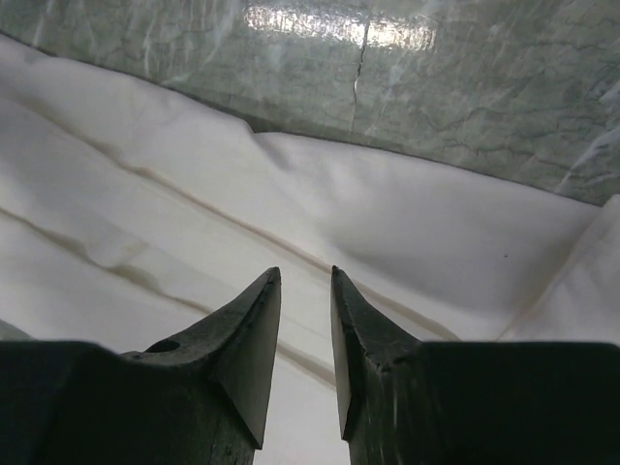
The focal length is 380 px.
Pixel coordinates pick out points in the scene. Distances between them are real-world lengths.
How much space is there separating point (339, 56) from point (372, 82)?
0.02 meters

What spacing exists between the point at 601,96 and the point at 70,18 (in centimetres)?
24.6

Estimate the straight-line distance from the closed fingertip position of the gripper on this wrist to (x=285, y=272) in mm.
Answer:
58

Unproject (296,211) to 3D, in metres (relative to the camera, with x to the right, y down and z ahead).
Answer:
(-0.010, -0.009, 0.188)

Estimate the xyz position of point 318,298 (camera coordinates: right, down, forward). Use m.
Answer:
(0.000, 0.037, 0.204)

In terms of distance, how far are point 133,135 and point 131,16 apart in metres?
0.06

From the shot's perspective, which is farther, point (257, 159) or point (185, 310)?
point (185, 310)

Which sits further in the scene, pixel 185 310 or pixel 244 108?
pixel 185 310

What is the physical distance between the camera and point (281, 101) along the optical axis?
6.78 inches

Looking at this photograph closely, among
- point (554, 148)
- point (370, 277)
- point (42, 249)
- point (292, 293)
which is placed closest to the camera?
point (554, 148)

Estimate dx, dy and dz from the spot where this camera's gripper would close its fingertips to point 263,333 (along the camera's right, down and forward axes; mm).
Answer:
(-10, 11, -40)

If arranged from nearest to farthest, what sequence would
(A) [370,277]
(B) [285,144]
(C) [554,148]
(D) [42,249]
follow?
(C) [554,148] → (B) [285,144] → (A) [370,277] → (D) [42,249]

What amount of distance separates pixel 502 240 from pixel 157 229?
0.19 m

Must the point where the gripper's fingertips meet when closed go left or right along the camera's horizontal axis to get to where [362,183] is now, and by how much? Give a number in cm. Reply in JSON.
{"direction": "right", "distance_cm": 2.5}

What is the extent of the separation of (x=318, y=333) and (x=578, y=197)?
5.52 inches

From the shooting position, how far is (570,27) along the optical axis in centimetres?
12.6

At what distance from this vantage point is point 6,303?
1.019ft

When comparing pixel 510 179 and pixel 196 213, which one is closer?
pixel 510 179

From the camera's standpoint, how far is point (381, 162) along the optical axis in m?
0.16

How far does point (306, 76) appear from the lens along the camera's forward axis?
16.4 centimetres

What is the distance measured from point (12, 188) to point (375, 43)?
0.27 metres

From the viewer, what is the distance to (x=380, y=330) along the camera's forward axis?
8.6 cm

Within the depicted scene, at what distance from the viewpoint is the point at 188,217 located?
0.711ft

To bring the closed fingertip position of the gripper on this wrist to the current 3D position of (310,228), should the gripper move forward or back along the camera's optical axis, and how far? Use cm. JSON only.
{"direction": "forward", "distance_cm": 4.1}

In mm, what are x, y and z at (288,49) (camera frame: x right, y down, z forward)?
(-13, -77, 163)

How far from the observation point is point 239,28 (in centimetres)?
16.7

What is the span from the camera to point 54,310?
29.2 cm
